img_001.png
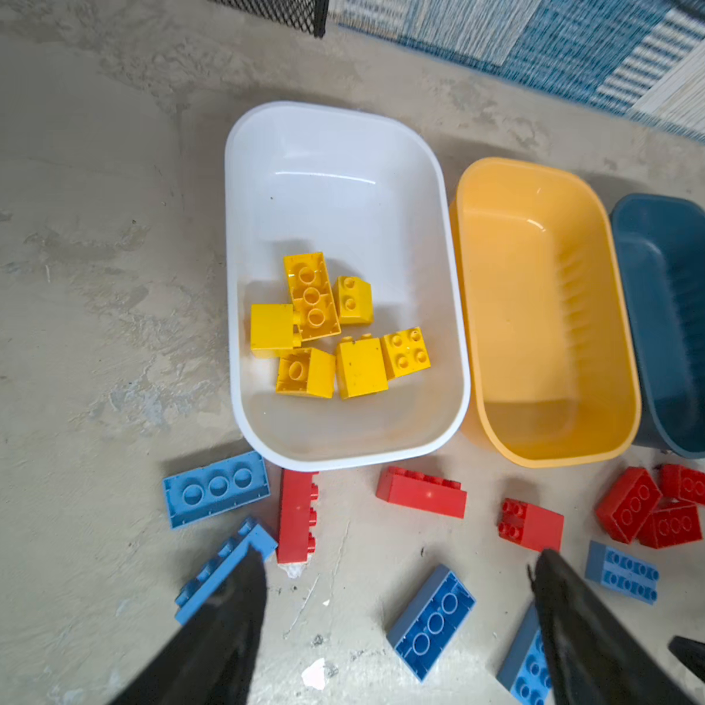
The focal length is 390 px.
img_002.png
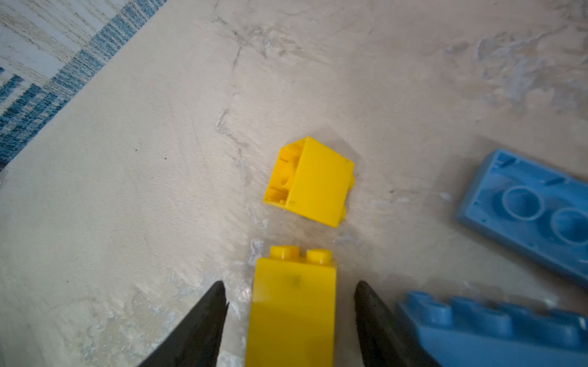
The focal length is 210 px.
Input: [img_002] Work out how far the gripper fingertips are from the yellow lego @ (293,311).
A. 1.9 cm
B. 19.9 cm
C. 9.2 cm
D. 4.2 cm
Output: A.
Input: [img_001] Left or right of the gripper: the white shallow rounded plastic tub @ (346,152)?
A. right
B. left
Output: B.
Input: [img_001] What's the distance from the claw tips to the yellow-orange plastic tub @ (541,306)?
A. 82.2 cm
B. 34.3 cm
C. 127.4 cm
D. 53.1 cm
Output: B.
